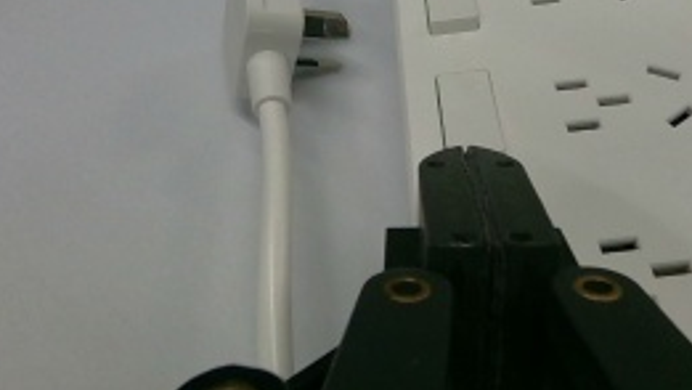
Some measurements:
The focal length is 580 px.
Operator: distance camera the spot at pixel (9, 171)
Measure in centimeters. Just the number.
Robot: 19.2
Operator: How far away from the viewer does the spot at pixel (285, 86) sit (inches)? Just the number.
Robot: 6.3
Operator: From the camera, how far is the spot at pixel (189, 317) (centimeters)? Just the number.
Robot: 15.5
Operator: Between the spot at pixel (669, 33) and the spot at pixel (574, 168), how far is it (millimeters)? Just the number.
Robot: 51
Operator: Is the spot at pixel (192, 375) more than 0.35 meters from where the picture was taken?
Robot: No.
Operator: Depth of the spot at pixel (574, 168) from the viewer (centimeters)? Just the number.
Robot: 12.6
